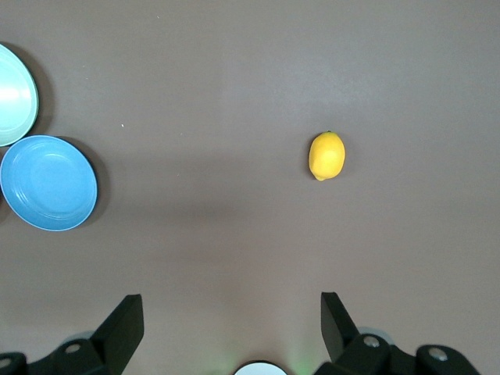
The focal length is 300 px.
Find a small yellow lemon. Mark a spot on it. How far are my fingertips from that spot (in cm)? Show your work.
Where the fingertips would meet: at (232, 298), depth ≈ 16.4 cm
Small yellow lemon: at (326, 154), depth ≈ 53.0 cm
Forward = object depth - fingertip depth = 53.0 - 16.4 = 36.6 cm
Right of the fingertips ≈ 14.2 cm
Down from the fingertips ≈ -12.0 cm
Total distance = √(forward² + right² + down²) = √(36.6² + 14.2² + (-12.0)²) = 41.1 cm
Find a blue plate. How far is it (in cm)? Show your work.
Location: (48, 179)
Edge pixels: (48, 136), (48, 230)
Span in the image = 230 - 136 = 94 px
Real span ≈ 19.6 cm
Depth = focal length × real span / span in the image = 300 × 19.6 / 94 = 62.6 cm
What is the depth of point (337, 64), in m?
0.550
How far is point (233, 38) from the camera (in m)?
0.547
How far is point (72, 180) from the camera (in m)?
0.614
